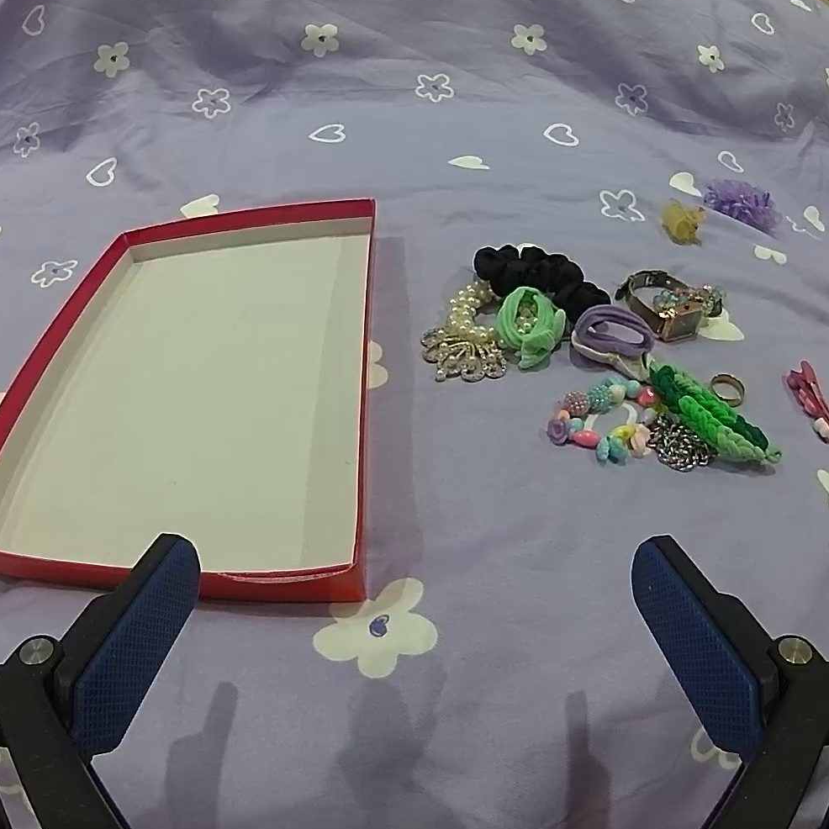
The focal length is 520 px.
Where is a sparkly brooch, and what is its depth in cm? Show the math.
Position in the image: (463, 342)
Edges: (423, 350), (492, 329)
Size in the image = √((492 - 423)² + (350 - 329)²) = 72 px
Real size ≈ 4.0 cm
Depth = focal length × real size / size in the image = 520 × 4.0 / 72 = 28.9 cm
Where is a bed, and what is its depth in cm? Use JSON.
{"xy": [356, 50], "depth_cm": 49.0}
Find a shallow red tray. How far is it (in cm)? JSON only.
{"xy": [45, 345], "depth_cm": 27.0}
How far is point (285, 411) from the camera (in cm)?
25.7
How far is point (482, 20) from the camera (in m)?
0.50
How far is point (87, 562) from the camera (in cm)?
19.2
